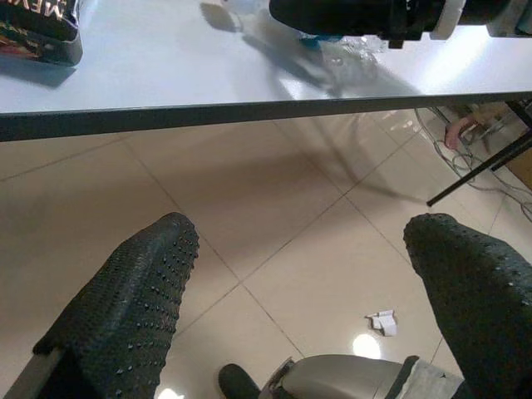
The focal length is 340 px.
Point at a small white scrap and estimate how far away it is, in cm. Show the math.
Pixel: (383, 322)
Endpoints: (378, 312), (384, 336)
Size in the image = √((384 − 378)² + (336 − 312)²) = 25 px
True size ≈ 6.8 cm
Distance from the camera = focal length × true size ÷ size in the image = 340 × 6.8 ÷ 25 = 92.5 cm
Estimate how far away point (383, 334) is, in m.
0.981
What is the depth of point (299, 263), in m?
0.980
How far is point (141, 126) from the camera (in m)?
0.159
